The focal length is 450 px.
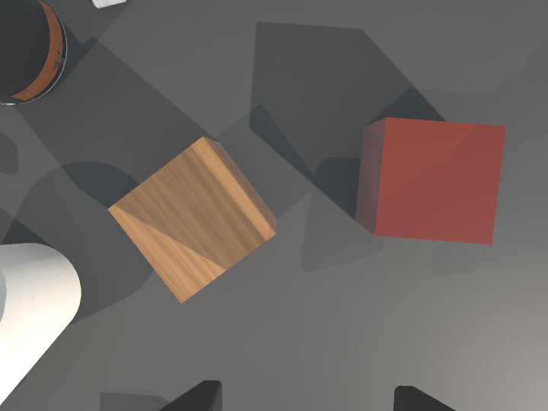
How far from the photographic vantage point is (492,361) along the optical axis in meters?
0.217

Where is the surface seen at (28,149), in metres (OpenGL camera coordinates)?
(-0.116, 0.027, -0.211)

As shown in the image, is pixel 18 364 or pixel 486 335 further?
pixel 486 335

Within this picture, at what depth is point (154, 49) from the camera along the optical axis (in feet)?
0.676

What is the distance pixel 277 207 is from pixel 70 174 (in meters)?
0.100

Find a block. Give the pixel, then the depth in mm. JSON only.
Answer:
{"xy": [195, 218], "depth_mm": 167}

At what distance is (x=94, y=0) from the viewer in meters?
0.197

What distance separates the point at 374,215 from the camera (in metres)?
0.170

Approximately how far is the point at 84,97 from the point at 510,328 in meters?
0.231

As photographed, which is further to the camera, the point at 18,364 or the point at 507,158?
the point at 507,158

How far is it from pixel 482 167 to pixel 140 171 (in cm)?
14.8

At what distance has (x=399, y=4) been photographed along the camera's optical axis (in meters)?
0.203

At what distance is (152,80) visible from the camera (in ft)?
0.680

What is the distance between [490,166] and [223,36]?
128 mm

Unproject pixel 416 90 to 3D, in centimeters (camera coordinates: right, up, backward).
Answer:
(6.6, 5.3, -20.6)

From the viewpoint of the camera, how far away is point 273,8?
0.668 feet

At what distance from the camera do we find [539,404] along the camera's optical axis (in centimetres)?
21.9

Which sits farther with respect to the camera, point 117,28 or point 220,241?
point 117,28
